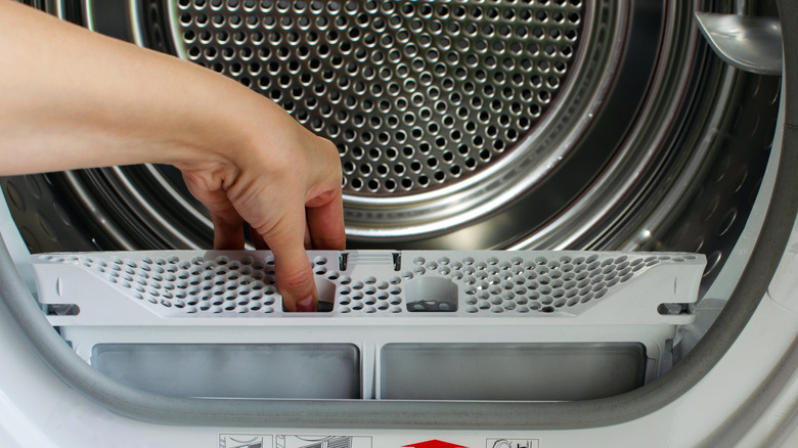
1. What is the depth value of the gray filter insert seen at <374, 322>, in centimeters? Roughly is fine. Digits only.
49
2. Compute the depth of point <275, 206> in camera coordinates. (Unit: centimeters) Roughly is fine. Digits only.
49
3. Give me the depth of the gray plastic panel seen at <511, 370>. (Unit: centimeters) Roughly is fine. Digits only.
51
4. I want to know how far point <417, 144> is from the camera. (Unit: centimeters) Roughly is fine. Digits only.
69
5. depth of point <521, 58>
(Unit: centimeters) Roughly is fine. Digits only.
67
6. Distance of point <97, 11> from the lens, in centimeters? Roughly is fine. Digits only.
65
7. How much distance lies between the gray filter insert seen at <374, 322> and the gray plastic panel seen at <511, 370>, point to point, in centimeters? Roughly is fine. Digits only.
8
